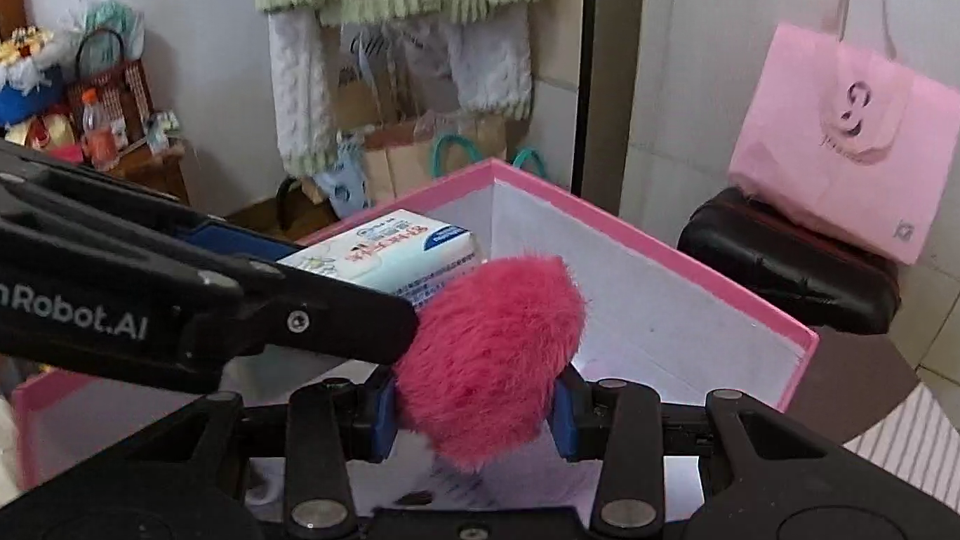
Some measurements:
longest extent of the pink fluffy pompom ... 5.3 cm
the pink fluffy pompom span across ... 3.5 cm
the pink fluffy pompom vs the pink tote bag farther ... The pink tote bag
